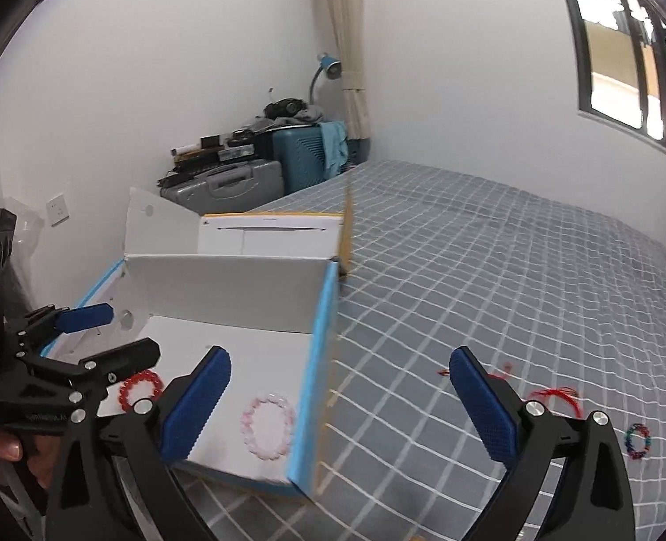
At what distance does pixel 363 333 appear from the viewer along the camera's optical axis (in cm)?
36.7

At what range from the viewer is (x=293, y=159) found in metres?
1.011

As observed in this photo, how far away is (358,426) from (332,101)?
1.413 metres

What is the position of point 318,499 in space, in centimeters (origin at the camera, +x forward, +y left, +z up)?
(18.3, 1.6, -20.9)

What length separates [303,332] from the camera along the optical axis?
0.368 metres

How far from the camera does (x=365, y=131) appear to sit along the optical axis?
1.166 metres

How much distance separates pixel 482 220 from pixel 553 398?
0.623 m

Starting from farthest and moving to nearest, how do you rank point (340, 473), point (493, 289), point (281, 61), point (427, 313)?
point (281, 61) → point (493, 289) → point (427, 313) → point (340, 473)

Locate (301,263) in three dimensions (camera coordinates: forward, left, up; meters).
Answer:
(0.307, 0.036, 0.008)

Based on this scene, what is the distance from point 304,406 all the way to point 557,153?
1.166m

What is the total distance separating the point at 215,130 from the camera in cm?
95.4

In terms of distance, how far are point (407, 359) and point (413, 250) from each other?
332mm

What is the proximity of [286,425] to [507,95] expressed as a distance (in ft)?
4.029

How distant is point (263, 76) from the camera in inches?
39.28

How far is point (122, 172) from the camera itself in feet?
2.385

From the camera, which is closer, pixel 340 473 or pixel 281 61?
pixel 340 473

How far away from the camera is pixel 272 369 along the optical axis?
1.042ft

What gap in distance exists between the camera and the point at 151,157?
79.7cm

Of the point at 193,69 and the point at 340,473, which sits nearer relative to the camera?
the point at 340,473

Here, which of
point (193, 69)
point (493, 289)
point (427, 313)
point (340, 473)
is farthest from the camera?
point (193, 69)

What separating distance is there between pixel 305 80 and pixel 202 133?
0.622 meters

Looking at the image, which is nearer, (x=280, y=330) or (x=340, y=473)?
(x=340, y=473)

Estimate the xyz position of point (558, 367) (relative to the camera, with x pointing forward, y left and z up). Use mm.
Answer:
(273, -323, -139)
